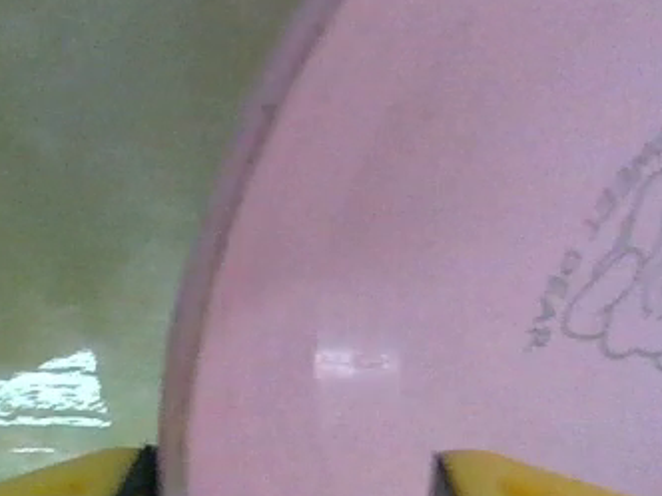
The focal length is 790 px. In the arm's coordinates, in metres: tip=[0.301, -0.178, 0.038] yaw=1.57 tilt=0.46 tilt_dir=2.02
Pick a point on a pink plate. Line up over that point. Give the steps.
Pink plate: pixel (607, 114)
Spot straight below the gripper: (251, 379)
Offset right in the picture ≈ 0.060 m
Offset up in the picture ≈ 0.032 m
Picture right, in the arm's axes = (cos(yaw), sin(yaw)) = (cos(1.57), sin(1.57)) = (0.001, 1.000)
Picture up, in the arm's axes = (-sin(yaw), cos(yaw)) = (-1.000, 0.001)
Move = offset right × picture right + offset up × picture up = 0.060 × (0.001, 1.000) + 0.032 × (-1.000, 0.001) = (-0.032, 0.060) m
New position = tip + move = (0.301, -0.178) + (-0.032, 0.060) = (0.269, -0.118) m
Length of the move = √((-0.032)² + 0.060²) = 0.068 m
Already lined up (within 0.02 m)? 0.068 ≥ 0.02, so no
